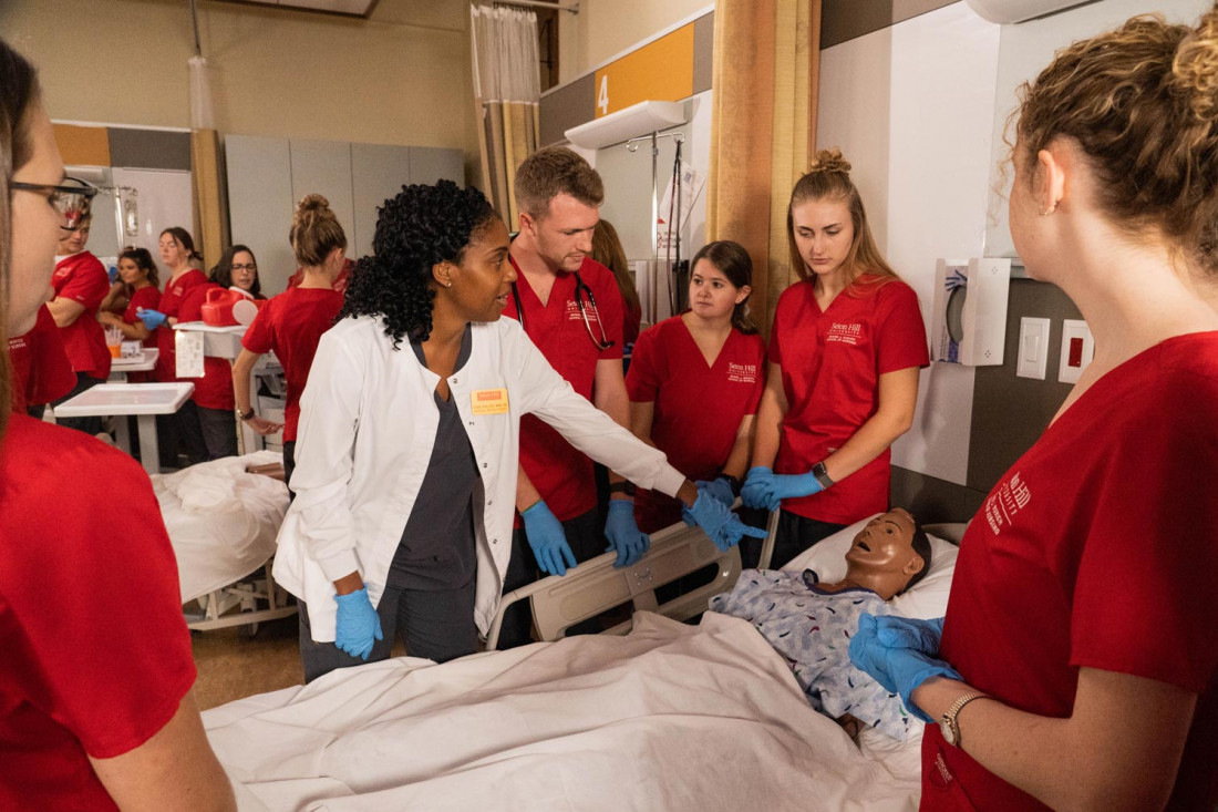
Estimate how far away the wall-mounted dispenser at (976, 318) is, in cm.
218.4
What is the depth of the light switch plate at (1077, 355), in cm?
195.5
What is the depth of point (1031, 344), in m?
2.072
